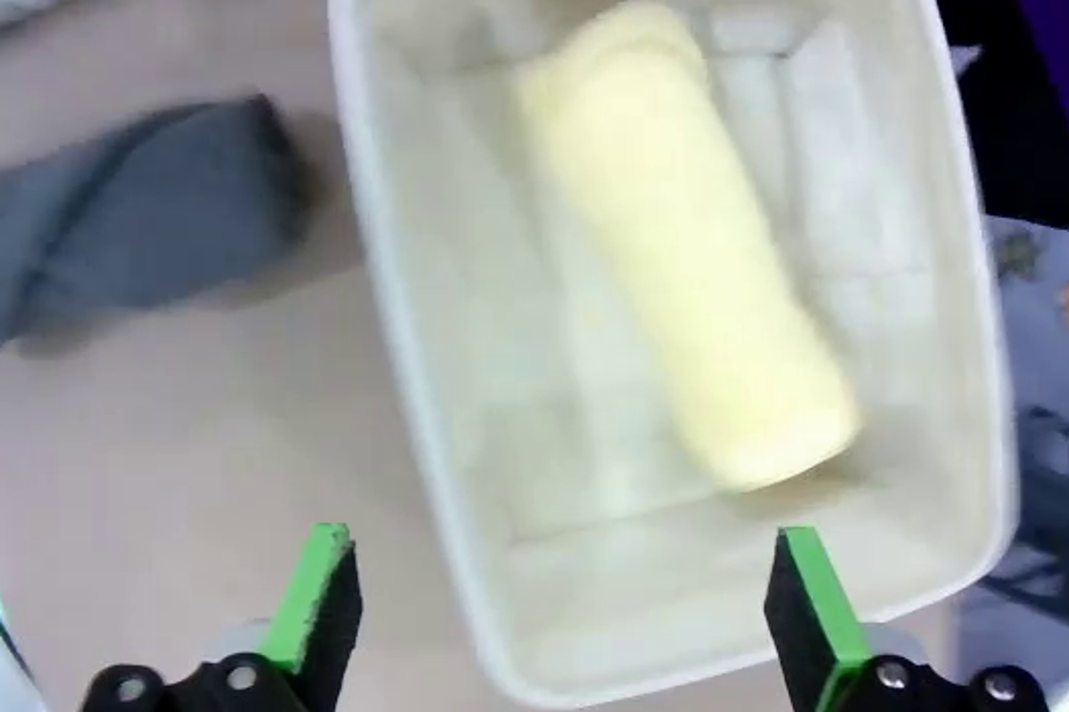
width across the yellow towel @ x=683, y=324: 2.7 in
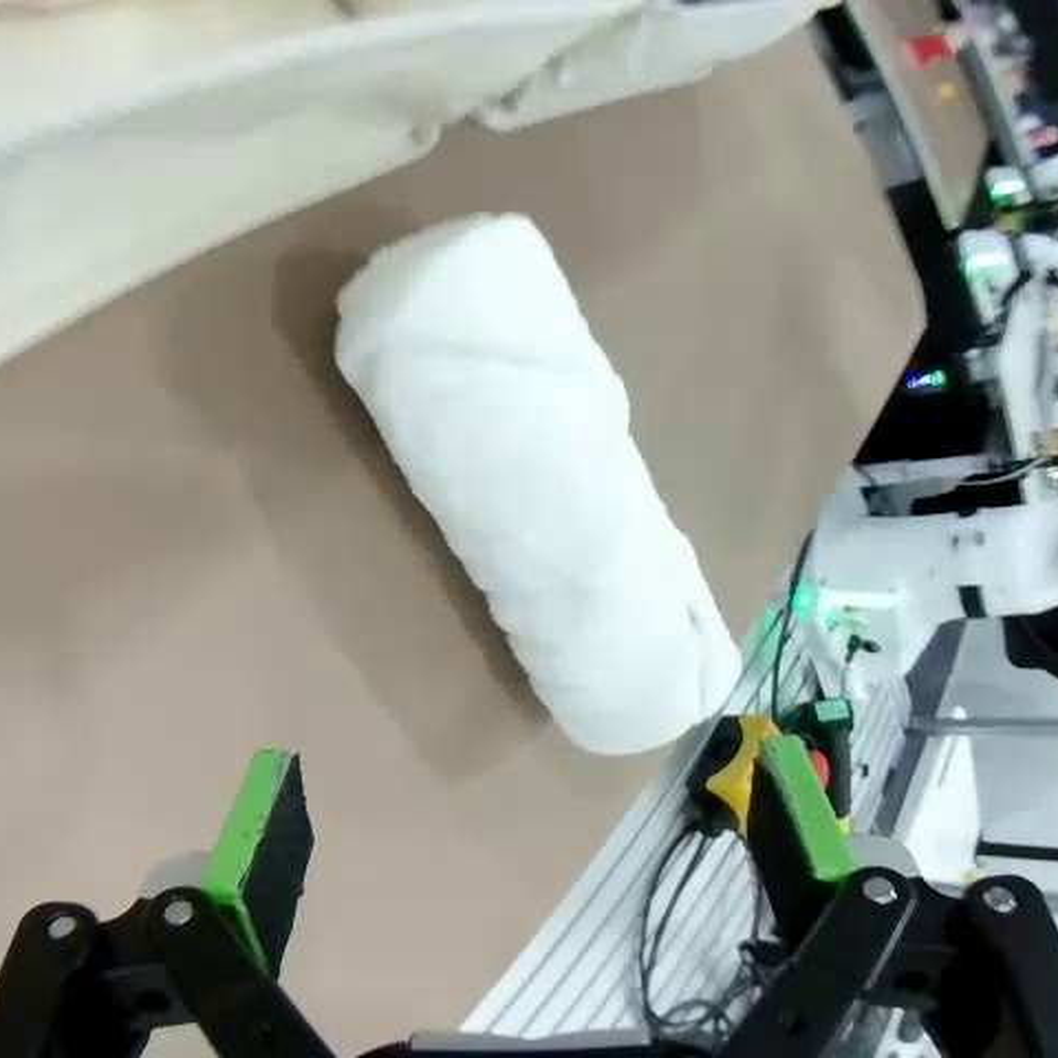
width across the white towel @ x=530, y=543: 3.0 in
